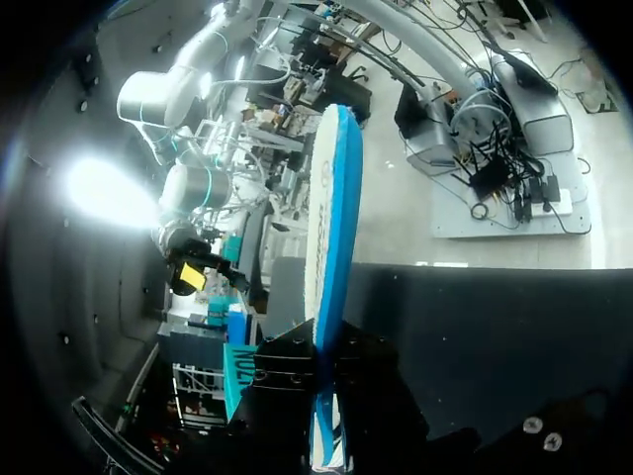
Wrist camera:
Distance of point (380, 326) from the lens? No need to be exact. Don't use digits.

two hundred forty-seven millimetres

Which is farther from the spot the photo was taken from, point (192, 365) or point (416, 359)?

point (192, 365)

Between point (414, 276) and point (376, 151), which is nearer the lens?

point (414, 276)

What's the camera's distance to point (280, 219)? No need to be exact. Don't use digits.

one thousand three hundred seventy-six millimetres

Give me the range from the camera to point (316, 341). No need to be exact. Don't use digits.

eighty-two millimetres

